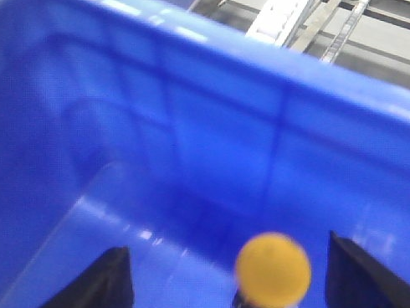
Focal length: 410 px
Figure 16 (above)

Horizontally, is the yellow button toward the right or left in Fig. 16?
right

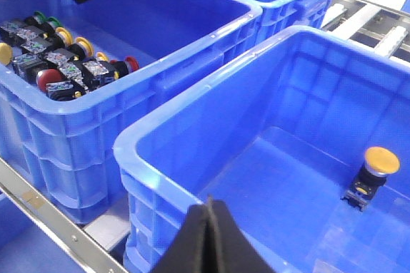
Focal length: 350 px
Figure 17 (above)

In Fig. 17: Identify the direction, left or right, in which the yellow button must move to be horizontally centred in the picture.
left

